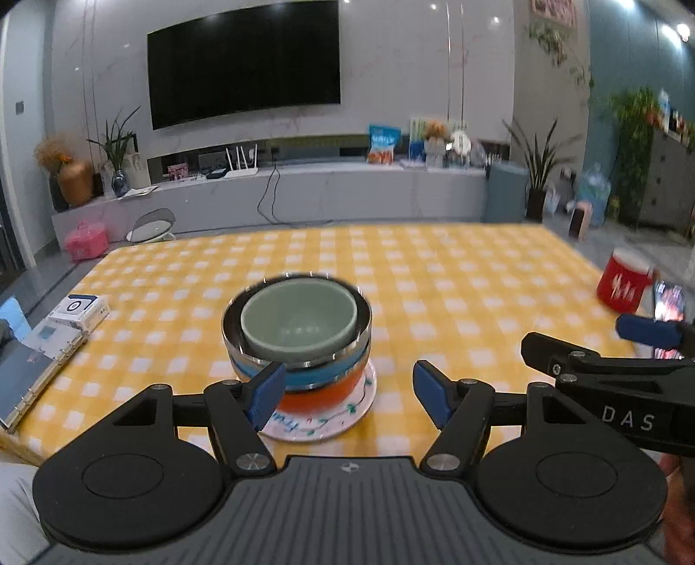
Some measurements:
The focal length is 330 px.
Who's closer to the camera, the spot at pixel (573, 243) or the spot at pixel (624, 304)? The spot at pixel (624, 304), it seems.
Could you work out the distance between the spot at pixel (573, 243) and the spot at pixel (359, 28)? Roughly 174.2 cm.
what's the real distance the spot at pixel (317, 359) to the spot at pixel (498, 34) They're about 223.5 cm apart.
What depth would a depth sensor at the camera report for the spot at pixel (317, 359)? 21.9 cm.
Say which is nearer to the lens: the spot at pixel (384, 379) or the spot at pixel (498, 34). That would be the spot at pixel (384, 379).
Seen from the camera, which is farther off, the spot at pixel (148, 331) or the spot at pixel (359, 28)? The spot at pixel (359, 28) lies farther out.
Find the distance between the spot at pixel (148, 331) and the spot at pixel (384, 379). approx 33.0 cm
